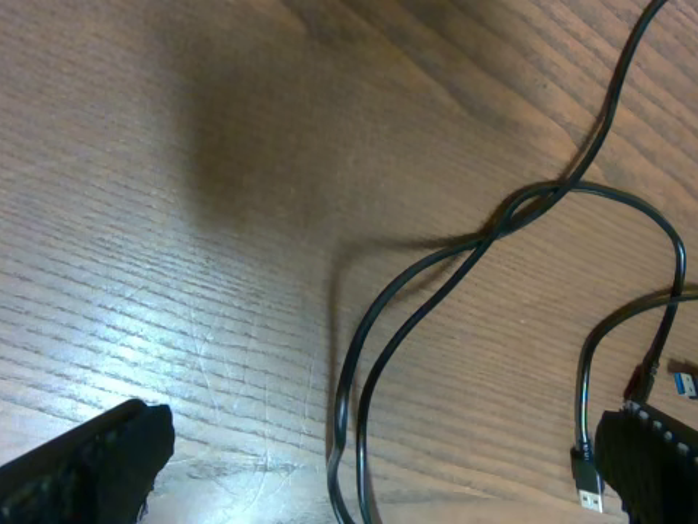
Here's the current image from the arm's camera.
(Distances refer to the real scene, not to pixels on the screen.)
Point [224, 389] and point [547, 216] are 174 millimetres apart.
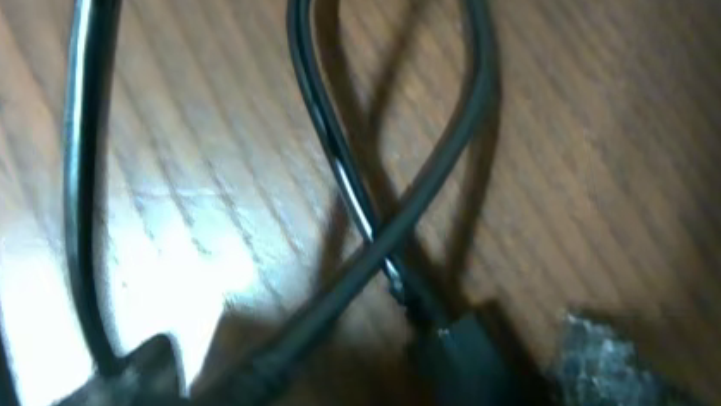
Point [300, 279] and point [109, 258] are 39 millimetres apart.
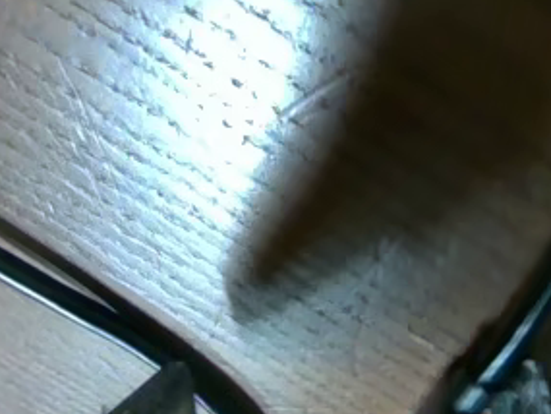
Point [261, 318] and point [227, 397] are 25 millimetres apart.
